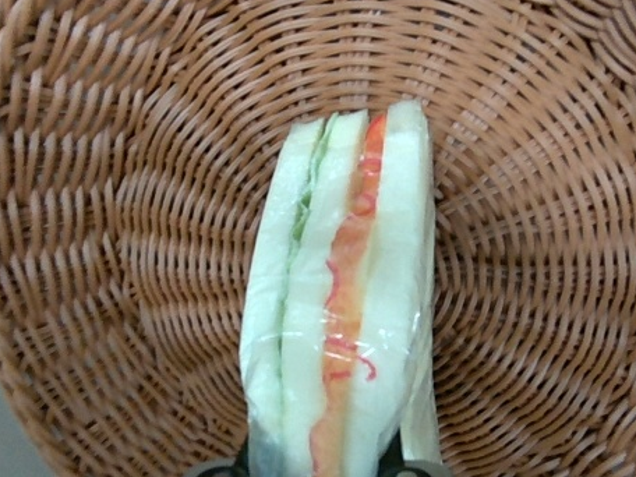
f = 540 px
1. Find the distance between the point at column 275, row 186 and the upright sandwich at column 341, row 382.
Around 6.4 centimeters, point to point.
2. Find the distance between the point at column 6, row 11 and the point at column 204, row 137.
Around 7.3 centimeters, point to point.
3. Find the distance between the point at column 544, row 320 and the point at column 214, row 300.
Around 13.7 centimeters, point to point.
